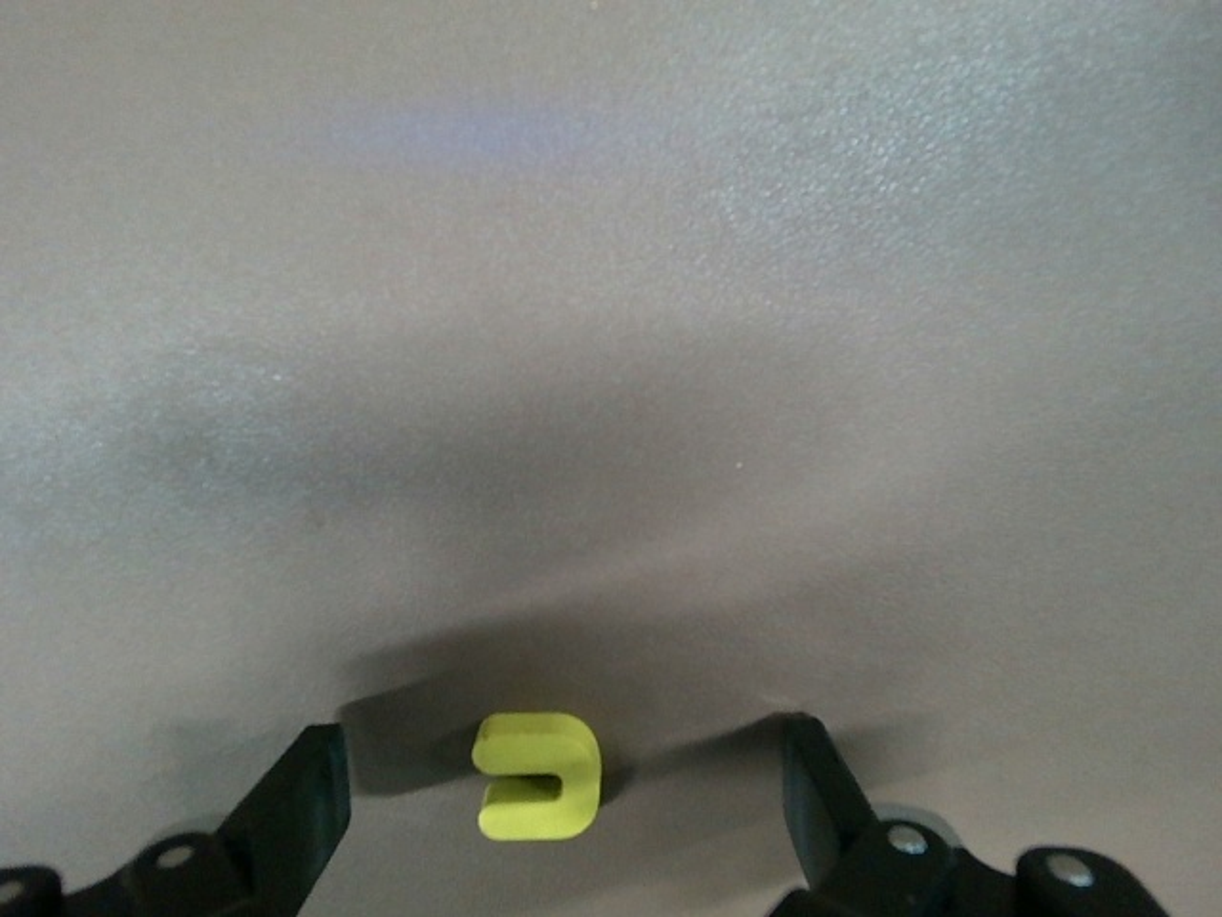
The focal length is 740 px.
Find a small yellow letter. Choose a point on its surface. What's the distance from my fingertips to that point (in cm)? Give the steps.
Where the fingertips would meet: at (566, 730), depth ~ 16.4 cm
Small yellow letter: at (539, 776), depth ~ 14.8 cm
Forward = object depth - fingertip depth = 14.8 - 16.4 = -1.6 cm
Right of the fingertips ~ -0.4 cm
Down from the fingertips ~ 0.4 cm
Distance = sqrt(forward**2 + right**2 + down**2) = sqrt((-1.6)**2 + (-0.4)**2 + 0.4**2) = 1.7 cm
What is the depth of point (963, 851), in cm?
10.7
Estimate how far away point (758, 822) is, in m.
0.148
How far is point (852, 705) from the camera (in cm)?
14.2
